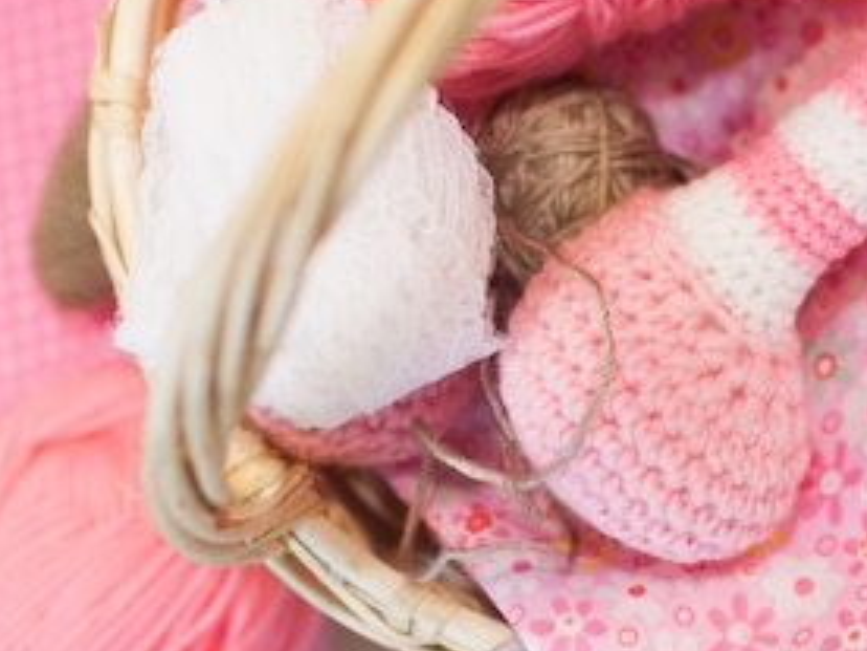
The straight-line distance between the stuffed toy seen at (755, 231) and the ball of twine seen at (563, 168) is 1.7 in.
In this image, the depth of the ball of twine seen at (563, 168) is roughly 22.0 in.
